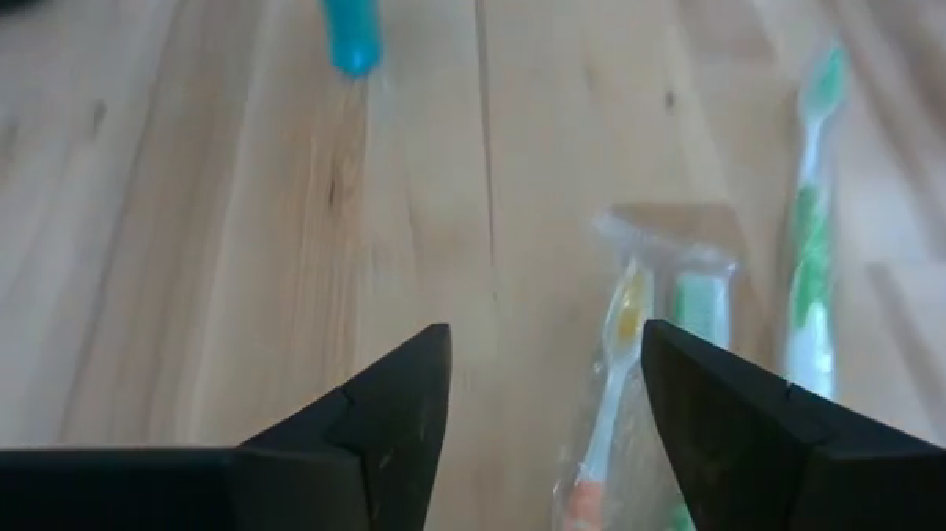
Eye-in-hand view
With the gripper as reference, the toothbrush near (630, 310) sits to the right.
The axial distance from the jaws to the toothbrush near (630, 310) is 2 in.
